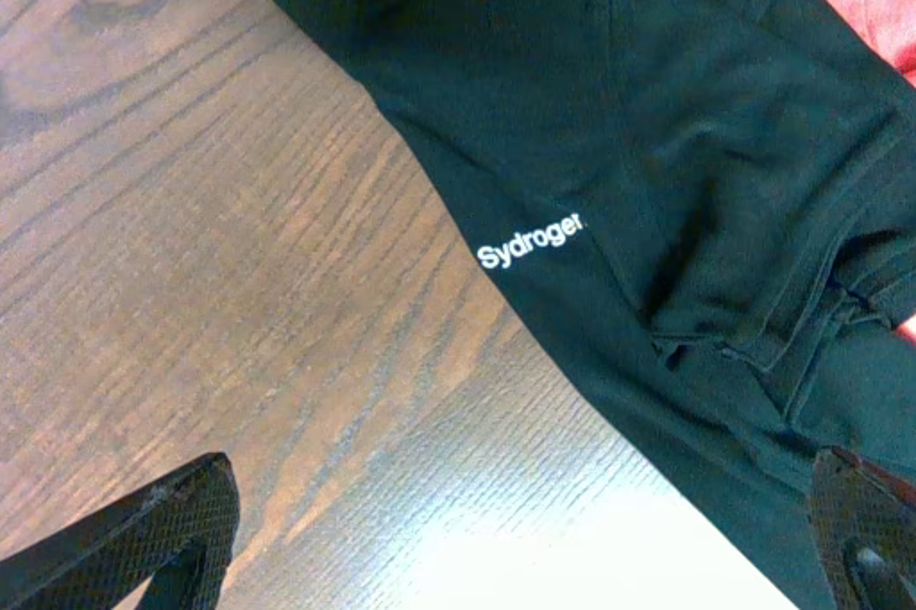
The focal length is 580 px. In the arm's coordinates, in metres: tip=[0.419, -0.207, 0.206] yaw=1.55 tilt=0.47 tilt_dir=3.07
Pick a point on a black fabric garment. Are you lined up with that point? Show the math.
Black fabric garment: pixel (720, 199)
Going straight down, the gripper lands at: (507, 368)
Gap right in the image ≈ 0.105 m
Gap up in the image ≈ 0.088 m
Image right, in the arm's axes = (cos(yaw), sin(yaw)) = (cos(1.55), sin(1.55)) = (0.021, 1.000)
Image up, in the arm's axes = (-sin(yaw), cos(yaw)) = (-1.000, 0.021)
Move = gap right · image right + gap up · image up = 0.105 · (0.021, 1.000) + 0.088 · (-1.000, 0.021) = (-0.086, 0.107) m
Goal = tip + move = (0.419, -0.207) + (-0.086, 0.107) = (0.333, -0.100) m
Distance to move = √((-0.086)² + 0.107²) = 0.137 m
Lined up (within 0.02 m)? 0.137 ≥ 0.02, so no
